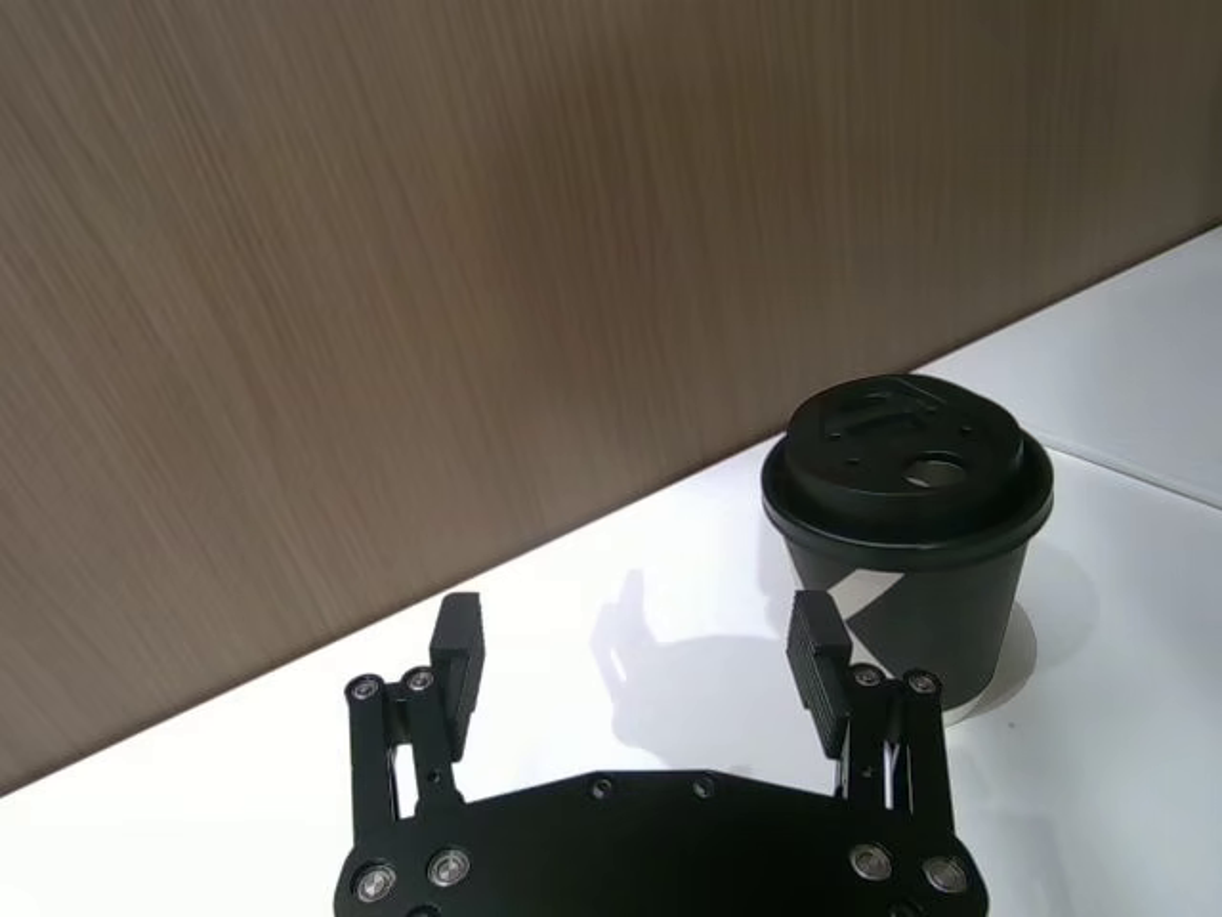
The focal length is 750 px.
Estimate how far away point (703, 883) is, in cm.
10.8
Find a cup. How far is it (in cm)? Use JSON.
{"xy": [905, 486], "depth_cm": 21.0}
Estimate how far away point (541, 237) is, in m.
0.355
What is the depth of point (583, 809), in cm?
12.0
